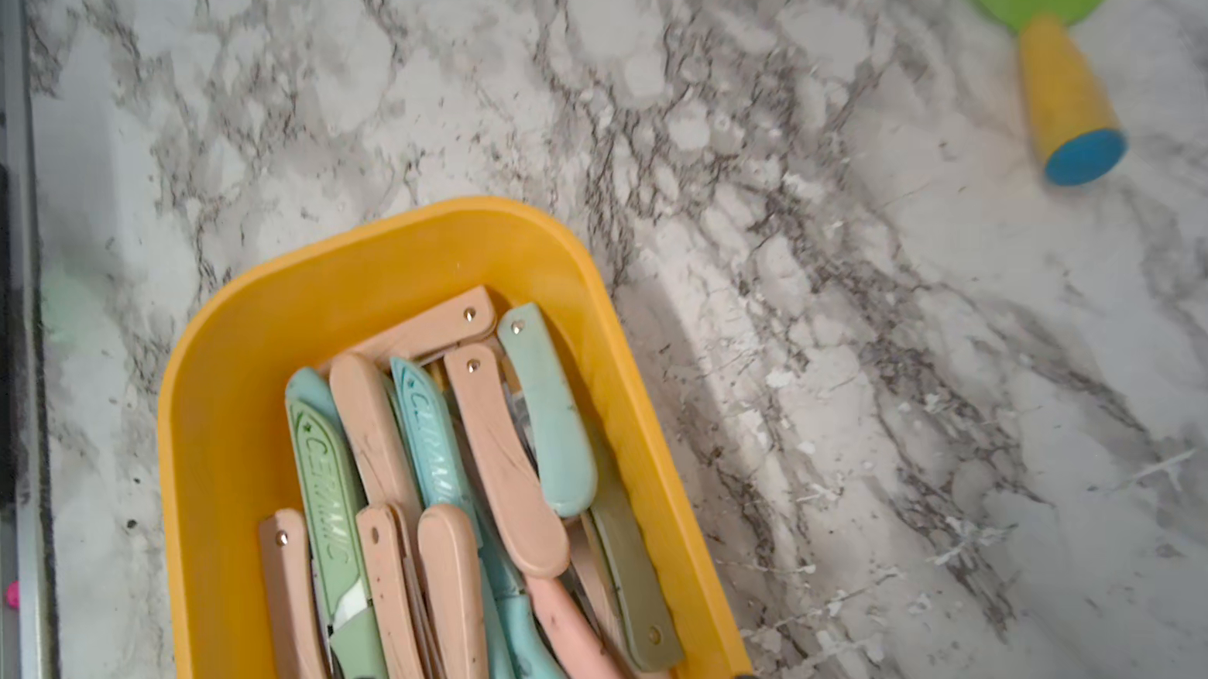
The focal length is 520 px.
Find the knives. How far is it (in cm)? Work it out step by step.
Pixel: (499, 468)
Opposite edges: (461, 348), (550, 577)
Size in pixels = √((550 - 461)² + (577 - 348)²) = 246 px
Actual size ≈ 9.6 cm
Depth = focal length · actual size / size in pixels = 520 · 9.6 / 246 = 20.3 cm
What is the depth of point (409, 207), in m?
0.277
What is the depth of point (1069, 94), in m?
0.234
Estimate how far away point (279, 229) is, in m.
0.279
